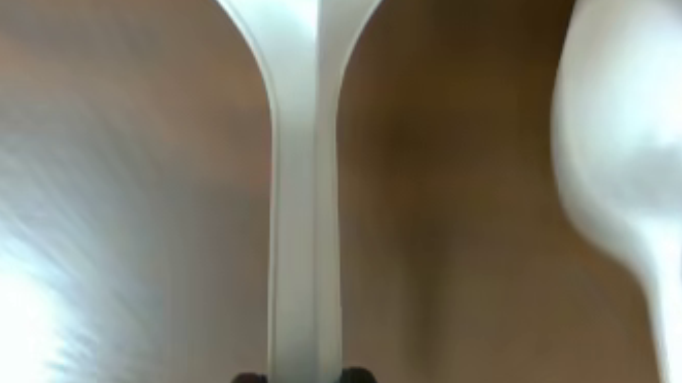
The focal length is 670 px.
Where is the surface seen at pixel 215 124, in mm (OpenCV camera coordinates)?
(-27, -14, 139)

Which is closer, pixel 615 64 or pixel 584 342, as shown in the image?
pixel 615 64

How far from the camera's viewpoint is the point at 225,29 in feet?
0.442

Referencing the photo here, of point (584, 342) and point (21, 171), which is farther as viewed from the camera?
point (584, 342)

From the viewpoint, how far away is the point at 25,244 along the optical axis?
0.141 metres

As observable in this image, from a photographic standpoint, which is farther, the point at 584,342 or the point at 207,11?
the point at 584,342

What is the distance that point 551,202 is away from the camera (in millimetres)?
150

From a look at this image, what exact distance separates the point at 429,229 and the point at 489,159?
2.0cm

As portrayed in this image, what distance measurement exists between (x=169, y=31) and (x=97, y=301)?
6.2 cm

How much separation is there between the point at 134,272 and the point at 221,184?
1.10 inches

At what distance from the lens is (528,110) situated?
0.145 meters

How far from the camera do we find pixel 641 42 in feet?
0.448

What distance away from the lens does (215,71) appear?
0.136 metres

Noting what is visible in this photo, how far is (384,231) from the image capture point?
148mm

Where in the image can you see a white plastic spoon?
[299,122]

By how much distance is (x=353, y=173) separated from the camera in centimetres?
14.4

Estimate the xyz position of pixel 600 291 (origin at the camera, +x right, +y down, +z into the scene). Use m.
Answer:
(0.058, 0.023, 0.156)
